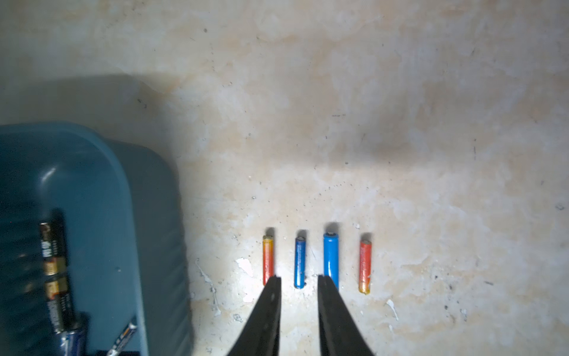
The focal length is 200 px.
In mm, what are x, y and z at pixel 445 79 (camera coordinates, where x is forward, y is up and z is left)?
(176, 79, -138)

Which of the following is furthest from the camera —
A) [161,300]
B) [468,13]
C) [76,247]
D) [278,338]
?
[76,247]

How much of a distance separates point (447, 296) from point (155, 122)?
0.314 meters

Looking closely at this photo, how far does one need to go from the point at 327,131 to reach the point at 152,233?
16.0 centimetres

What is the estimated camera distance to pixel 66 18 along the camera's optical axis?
19.3 cm

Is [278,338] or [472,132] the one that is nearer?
[278,338]

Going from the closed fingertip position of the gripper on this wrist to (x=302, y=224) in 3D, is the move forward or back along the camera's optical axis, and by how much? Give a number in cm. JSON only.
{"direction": "forward", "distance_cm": 9.3}

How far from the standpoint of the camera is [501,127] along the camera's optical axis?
176 mm

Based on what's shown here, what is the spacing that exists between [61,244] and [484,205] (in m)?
0.399

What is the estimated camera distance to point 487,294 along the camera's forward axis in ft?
0.598

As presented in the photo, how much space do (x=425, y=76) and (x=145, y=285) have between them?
268 millimetres

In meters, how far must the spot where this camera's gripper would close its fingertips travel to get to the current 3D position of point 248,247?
0.106

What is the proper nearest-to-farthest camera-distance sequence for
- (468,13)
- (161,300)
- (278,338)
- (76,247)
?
(278,338) → (161,300) → (468,13) → (76,247)

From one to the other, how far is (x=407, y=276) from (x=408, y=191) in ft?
0.243

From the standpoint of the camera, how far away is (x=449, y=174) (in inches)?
7.07

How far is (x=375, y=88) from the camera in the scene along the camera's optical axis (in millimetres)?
180

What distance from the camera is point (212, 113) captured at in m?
0.189

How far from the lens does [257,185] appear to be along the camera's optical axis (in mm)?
189

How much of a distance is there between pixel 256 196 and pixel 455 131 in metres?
0.188

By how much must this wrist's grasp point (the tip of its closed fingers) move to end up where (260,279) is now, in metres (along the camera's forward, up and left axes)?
(0.098, -0.043, 0.029)

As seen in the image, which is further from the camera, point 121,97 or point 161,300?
point 121,97

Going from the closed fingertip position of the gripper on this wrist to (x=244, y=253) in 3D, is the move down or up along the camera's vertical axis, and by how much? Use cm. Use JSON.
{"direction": "down", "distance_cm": 2.0}

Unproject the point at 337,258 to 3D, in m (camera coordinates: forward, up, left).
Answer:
(0.179, -0.069, -0.044)

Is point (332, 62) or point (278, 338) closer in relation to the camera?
point (278, 338)

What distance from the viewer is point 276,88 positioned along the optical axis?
185mm

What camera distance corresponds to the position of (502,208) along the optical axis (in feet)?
0.585

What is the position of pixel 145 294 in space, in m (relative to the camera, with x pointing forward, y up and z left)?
(0.132, -0.073, 0.096)
